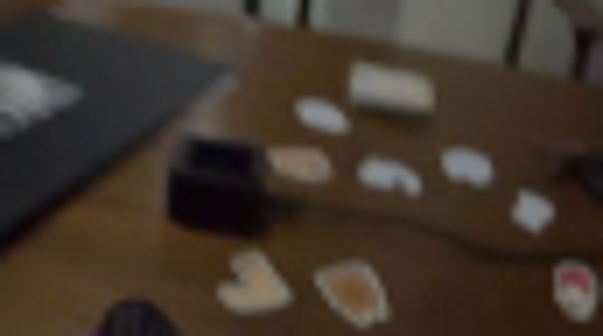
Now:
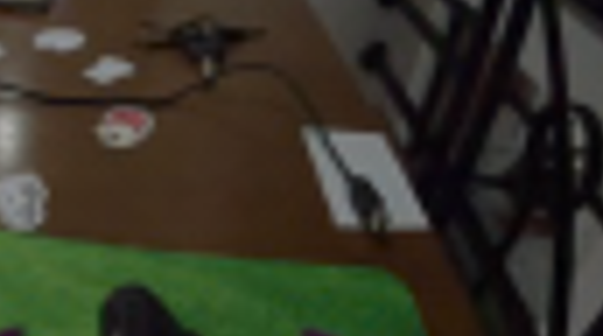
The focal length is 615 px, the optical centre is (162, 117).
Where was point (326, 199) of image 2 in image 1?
out of view
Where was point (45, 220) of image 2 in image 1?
out of view
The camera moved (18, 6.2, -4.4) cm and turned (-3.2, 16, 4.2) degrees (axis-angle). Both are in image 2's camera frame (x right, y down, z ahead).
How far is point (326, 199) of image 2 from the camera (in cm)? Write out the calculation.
In image 1: out of view, so can't triangulate
Depth by eye ≈ 34.6 cm
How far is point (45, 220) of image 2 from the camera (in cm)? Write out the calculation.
In image 1: out of view, so can't triangulate
Depth by eye ≈ 30.2 cm
